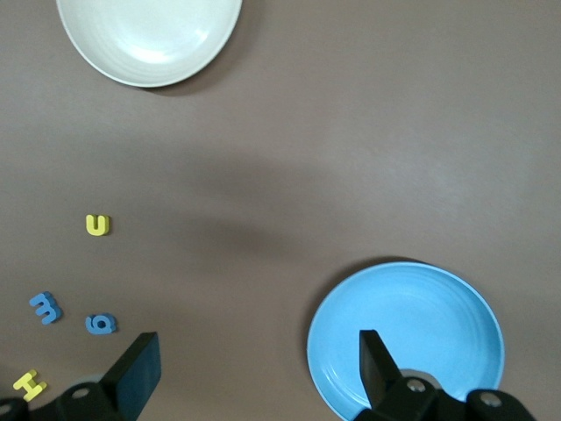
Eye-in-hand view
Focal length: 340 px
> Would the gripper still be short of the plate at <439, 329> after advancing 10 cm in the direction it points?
Yes
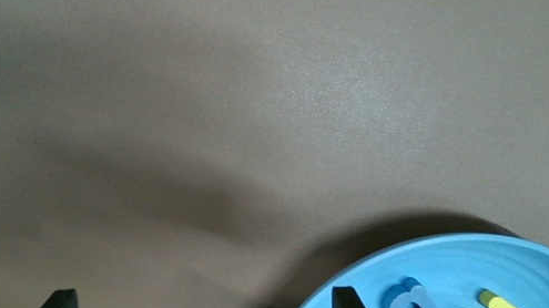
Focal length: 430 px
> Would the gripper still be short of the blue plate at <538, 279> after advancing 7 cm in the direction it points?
No
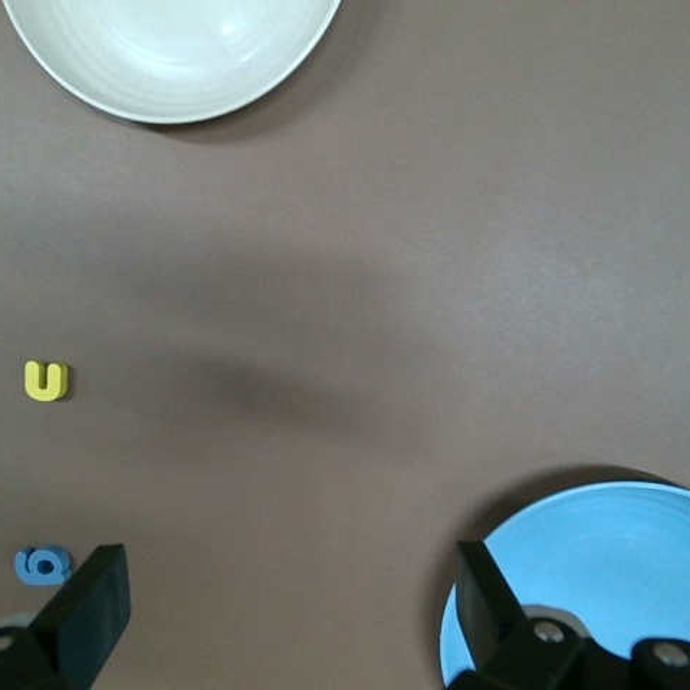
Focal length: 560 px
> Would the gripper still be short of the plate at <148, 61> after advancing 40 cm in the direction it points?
No
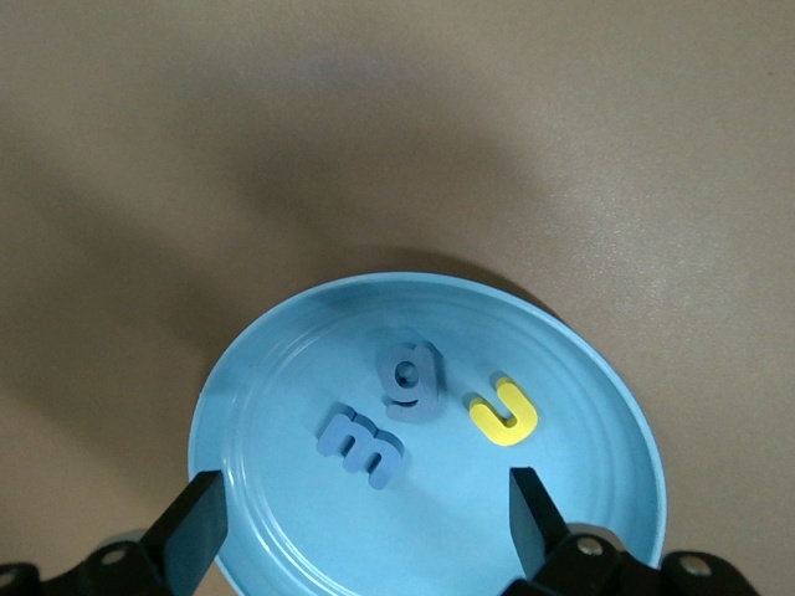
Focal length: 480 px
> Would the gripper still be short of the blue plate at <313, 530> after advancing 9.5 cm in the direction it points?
No
